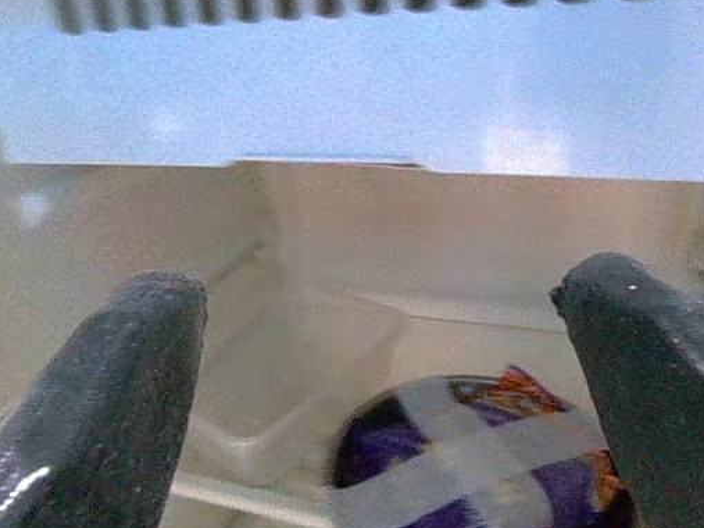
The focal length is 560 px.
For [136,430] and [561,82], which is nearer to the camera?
[136,430]

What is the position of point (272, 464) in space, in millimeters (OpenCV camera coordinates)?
(-43, 109, 306)

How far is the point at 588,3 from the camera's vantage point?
0.461ft

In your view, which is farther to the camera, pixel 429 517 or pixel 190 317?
pixel 429 517

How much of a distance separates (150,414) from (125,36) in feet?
0.538

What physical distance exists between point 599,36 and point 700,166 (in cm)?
4.4

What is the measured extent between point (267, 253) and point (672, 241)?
0.318 meters

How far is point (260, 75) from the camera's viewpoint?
0.598 ft

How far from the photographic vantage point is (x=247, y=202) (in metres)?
0.473

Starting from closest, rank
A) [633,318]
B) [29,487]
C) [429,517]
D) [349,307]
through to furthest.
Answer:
1. [29,487]
2. [633,318]
3. [429,517]
4. [349,307]

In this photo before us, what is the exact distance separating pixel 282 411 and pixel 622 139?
0.836 ft

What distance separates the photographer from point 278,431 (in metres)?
0.318

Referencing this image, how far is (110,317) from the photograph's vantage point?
7.5 centimetres

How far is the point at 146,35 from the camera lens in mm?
190

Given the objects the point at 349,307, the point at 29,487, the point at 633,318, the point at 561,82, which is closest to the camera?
the point at 29,487

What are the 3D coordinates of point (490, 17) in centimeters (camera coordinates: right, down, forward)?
(3.8, -6.7, 15.1)

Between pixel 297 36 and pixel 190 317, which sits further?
pixel 297 36

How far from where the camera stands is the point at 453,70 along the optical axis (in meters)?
0.161

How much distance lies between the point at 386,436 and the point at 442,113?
7.91 inches

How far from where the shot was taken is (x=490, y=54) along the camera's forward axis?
6.11 inches

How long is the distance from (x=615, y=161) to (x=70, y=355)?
0.475ft

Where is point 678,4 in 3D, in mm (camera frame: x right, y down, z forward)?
(79, -63, 133)

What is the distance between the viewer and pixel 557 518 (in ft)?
0.840
